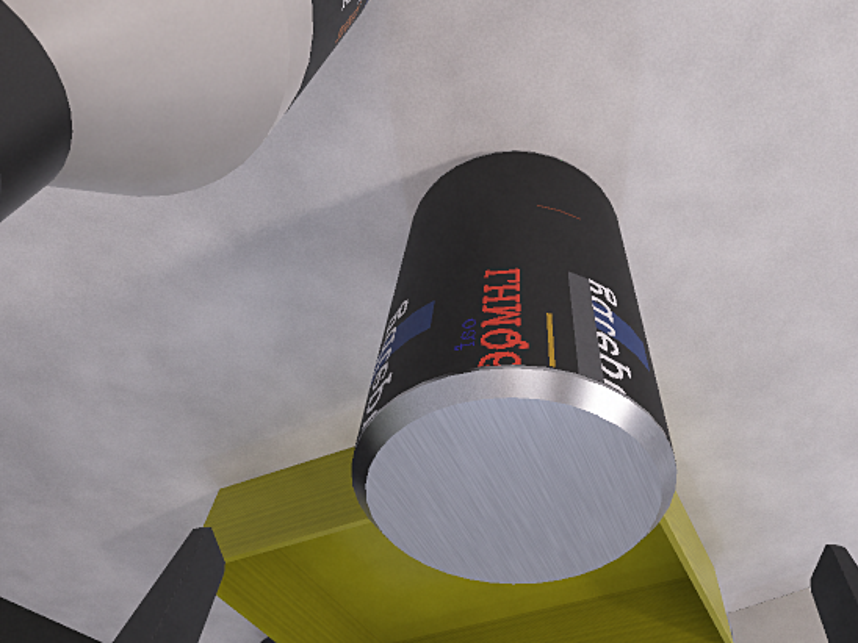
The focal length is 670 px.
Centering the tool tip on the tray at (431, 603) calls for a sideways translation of 46 mm to the left.
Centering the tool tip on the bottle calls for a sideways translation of 46 mm to the left.
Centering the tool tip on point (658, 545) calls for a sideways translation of 73 mm to the right.
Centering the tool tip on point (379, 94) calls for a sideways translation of 45 mm to the left.
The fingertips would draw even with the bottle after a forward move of 15 mm.
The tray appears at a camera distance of 374 mm.
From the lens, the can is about 132 mm away.
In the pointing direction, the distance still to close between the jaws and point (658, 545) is 133 mm.
